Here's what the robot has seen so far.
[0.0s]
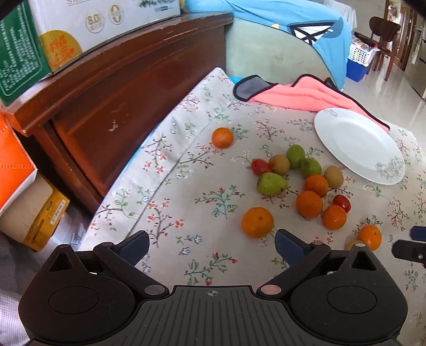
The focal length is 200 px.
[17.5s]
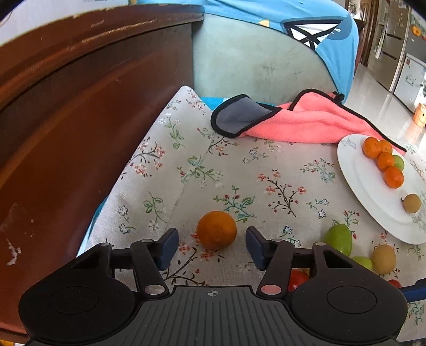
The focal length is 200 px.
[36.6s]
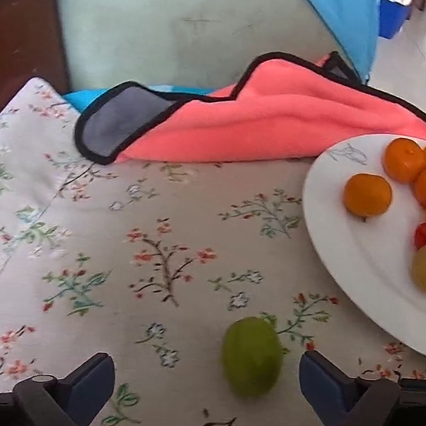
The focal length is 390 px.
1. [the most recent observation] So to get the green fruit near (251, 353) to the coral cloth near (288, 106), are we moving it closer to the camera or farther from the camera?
farther
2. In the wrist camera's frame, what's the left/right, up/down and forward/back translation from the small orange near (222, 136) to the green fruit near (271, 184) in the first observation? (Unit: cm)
right: 5.4 centimetres, down: 6.8 centimetres and back: 5.4 centimetres
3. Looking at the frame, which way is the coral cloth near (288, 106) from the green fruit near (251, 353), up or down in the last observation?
up
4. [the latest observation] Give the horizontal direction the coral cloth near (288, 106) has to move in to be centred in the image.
left
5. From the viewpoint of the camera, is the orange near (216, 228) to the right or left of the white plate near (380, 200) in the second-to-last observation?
left
